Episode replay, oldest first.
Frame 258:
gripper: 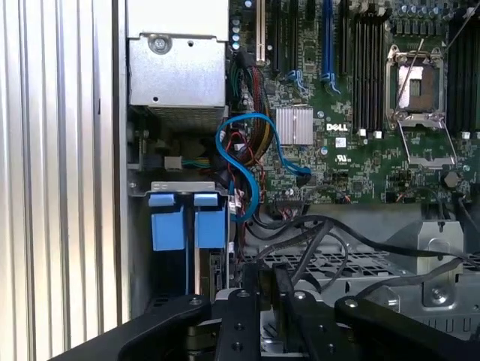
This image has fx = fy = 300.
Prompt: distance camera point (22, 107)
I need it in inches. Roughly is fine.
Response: 13

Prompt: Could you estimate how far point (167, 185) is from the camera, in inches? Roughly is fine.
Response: 8

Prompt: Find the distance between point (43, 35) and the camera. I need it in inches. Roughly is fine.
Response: 13

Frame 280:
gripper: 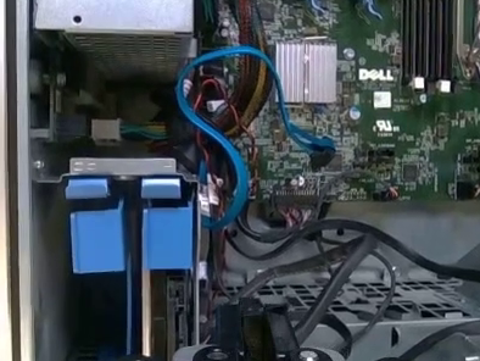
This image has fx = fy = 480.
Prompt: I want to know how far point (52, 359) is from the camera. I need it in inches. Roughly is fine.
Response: 9

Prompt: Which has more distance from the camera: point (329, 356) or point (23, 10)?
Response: point (23, 10)

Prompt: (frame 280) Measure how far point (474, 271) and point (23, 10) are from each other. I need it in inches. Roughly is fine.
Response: 11

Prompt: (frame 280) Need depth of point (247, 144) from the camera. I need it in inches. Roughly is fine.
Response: 14

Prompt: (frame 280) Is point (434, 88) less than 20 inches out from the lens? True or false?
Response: true

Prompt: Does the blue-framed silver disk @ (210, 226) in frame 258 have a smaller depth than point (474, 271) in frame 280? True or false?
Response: true

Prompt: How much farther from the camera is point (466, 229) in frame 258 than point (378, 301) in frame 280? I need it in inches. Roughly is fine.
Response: 2

